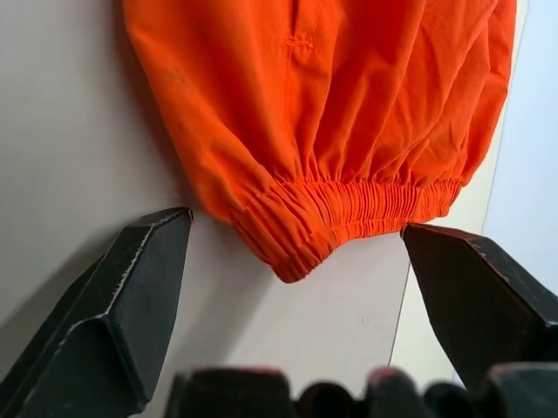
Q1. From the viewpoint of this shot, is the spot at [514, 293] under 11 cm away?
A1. Yes

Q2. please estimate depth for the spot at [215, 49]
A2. 7.6 cm

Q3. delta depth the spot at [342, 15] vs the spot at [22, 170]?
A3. 3.8 cm

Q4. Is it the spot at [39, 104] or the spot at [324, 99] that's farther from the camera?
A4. The spot at [324, 99]

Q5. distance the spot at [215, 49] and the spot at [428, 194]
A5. 12.8 cm

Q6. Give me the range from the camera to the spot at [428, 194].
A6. 16.6 cm

